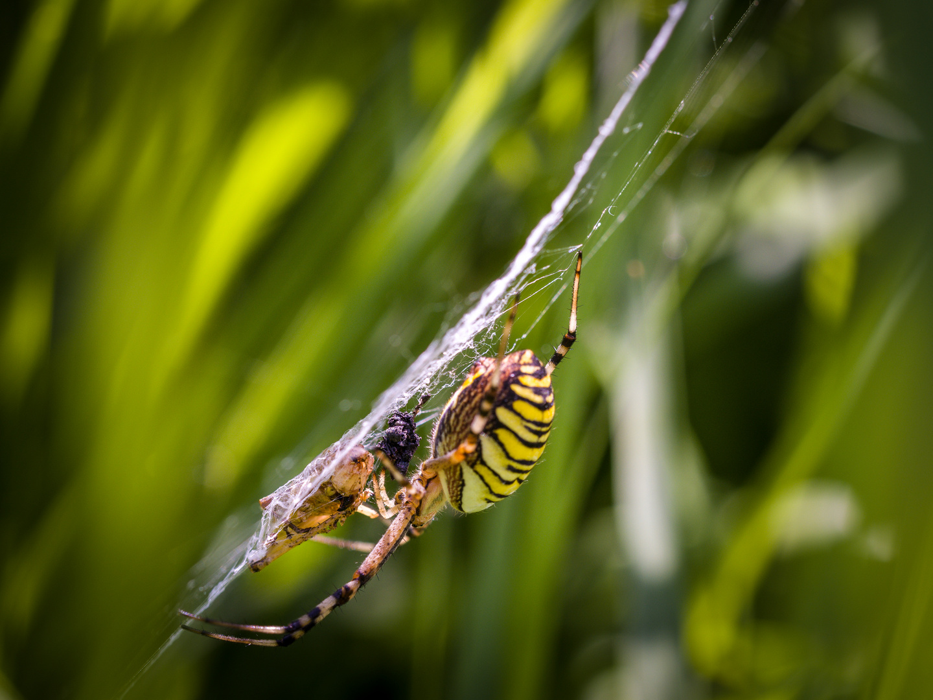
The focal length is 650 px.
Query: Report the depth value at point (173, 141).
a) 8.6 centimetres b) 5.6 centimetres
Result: b
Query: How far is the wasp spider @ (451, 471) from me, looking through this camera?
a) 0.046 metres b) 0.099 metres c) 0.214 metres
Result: a
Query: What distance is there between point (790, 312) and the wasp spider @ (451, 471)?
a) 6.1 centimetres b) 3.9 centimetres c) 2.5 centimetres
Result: b
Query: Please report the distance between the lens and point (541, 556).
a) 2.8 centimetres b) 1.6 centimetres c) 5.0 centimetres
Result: c
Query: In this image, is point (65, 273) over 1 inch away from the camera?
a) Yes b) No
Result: a
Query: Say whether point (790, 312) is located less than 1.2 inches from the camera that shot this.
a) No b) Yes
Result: a
